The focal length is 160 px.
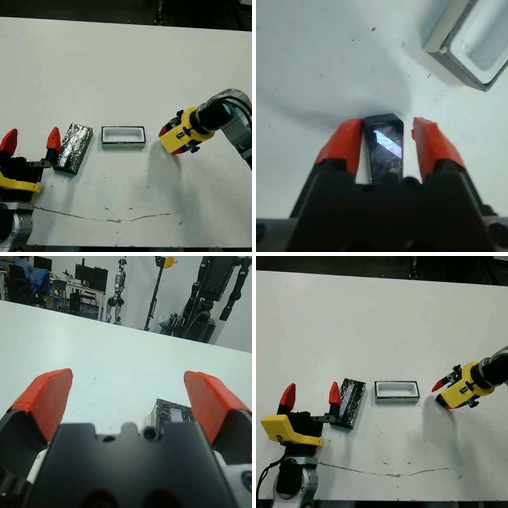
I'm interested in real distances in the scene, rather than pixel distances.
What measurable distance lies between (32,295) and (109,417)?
2918 millimetres

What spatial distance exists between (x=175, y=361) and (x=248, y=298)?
9.546 ft

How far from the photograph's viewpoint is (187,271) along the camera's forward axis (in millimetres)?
2507

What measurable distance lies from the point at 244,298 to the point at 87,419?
319.3 centimetres

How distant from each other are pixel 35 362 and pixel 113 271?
10.165 feet

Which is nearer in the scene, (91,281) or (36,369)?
(36,369)

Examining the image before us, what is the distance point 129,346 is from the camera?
0.467 metres

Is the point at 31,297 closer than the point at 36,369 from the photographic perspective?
No

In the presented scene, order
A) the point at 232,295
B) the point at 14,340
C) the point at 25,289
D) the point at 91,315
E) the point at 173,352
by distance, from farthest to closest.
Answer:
the point at 91,315 > the point at 25,289 > the point at 232,295 > the point at 173,352 > the point at 14,340

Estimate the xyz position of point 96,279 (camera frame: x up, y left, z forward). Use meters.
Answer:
(1.793, 0.517, 2.845)

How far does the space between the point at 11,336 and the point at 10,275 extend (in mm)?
2818

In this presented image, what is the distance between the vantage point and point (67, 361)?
307mm

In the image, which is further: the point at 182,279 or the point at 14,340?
the point at 182,279

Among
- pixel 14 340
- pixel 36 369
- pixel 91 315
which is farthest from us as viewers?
pixel 91 315

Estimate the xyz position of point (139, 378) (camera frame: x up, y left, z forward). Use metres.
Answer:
(0.006, -0.026, 0.306)

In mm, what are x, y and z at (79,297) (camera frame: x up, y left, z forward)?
(1602, 892, 3094)

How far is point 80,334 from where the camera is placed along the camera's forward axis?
1.568 feet

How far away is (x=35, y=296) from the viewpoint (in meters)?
2.448

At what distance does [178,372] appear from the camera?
36.9 centimetres

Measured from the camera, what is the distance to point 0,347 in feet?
0.992

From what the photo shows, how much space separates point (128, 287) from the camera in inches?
105.91

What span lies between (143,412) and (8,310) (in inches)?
23.69

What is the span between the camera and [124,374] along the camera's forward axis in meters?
0.306
